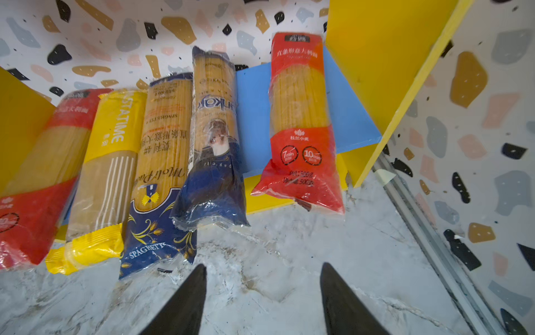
(1) If the hand keeps moving straight where it points, how far until the fingertips are level with the yellow pack @ (116, 159), in centimeters? Digits only. Answer "skip" if you can't see it.
Solution: 15.6
(2) How far should the hand move laterally to line up with the red pack @ (301, 116), in centimeters? Answer "skip" if you can't see it.
Solution: right 4.6
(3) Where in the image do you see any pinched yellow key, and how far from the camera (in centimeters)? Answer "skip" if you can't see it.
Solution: skip
(4) Does the TCP fall short of the dark blue pack @ (213, 145) after 20 cm along its heading? Answer "skip" if you can't see it.
Solution: no
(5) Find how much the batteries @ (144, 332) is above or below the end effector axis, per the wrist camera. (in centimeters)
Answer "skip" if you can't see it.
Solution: skip
